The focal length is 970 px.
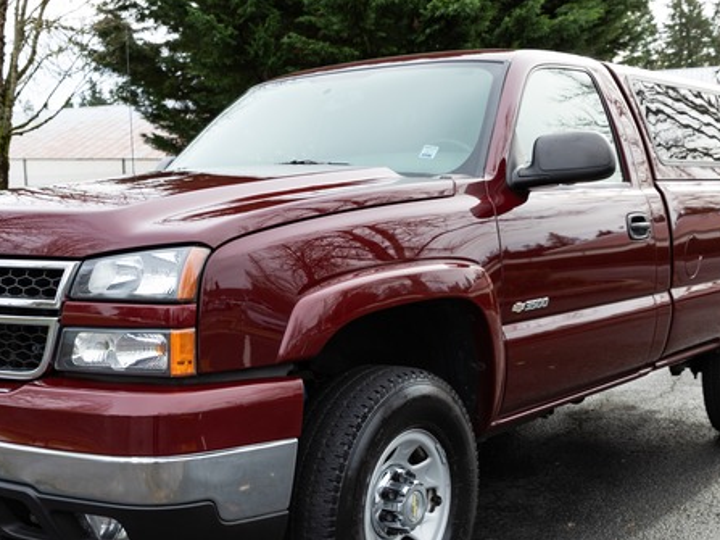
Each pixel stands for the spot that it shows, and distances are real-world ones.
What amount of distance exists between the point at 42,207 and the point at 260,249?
27.6 inches

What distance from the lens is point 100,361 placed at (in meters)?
2.54

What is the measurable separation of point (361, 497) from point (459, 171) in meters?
1.30

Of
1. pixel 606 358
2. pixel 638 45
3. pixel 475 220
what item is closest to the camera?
pixel 475 220

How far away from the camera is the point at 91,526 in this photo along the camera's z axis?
8.53ft

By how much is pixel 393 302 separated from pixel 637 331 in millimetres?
1660

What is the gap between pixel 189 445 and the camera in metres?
2.45

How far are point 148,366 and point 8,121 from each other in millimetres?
12282

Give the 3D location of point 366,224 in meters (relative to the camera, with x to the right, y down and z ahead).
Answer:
(0.02, -0.14, 2.97)

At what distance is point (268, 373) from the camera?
2665 mm

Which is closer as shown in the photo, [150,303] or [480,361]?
[150,303]

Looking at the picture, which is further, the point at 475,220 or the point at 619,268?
the point at 619,268

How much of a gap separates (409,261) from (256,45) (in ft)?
43.6

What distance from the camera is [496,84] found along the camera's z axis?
12.6 feet

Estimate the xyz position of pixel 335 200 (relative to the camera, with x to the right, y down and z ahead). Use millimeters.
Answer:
(-74, -209, 2956)

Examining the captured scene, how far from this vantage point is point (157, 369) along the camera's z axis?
251cm

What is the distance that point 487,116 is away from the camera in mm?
3709

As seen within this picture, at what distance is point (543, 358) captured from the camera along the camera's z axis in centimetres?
366

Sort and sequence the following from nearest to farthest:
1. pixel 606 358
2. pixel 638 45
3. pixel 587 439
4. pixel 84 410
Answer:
pixel 84 410
pixel 606 358
pixel 587 439
pixel 638 45

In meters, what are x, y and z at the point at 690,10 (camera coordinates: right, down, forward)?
(24.10, -18.92, 72.39)

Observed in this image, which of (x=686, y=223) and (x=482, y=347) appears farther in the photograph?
(x=686, y=223)

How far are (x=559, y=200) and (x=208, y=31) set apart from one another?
13.0 metres

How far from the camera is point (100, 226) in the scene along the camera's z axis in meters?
2.63
